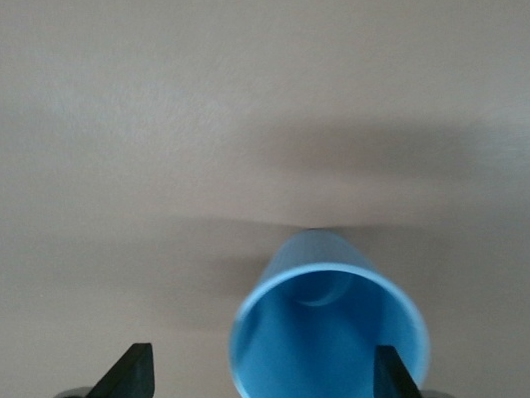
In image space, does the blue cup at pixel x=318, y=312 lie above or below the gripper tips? above
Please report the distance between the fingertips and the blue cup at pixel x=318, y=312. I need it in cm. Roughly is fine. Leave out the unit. 10
